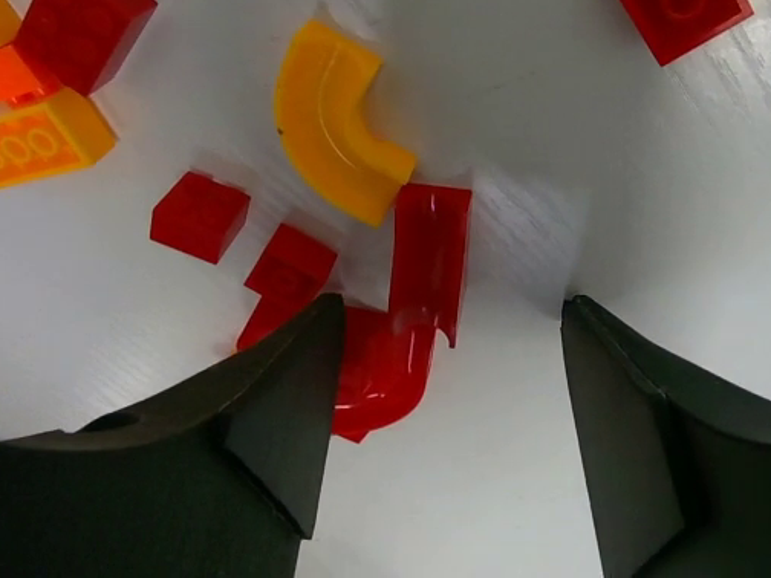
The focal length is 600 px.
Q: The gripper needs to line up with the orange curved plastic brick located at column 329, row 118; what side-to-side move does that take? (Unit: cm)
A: My estimate is 2.3 cm to the left.
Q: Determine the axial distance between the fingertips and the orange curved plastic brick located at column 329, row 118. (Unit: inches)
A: Something like 0.5 in.
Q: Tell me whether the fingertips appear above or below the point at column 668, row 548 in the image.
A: In the image, the fingertips are above the point at column 668, row 548.
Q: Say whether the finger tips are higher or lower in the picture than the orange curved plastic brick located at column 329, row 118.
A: The finger tips are lower in the picture.
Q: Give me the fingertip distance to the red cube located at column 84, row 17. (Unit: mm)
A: Something like 97 mm.
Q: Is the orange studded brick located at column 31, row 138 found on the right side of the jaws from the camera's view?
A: nope
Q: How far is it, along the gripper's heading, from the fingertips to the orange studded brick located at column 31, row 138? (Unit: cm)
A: The orange studded brick located at column 31, row 138 is 1.6 cm ahead.
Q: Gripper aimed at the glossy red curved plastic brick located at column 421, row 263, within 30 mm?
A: yep
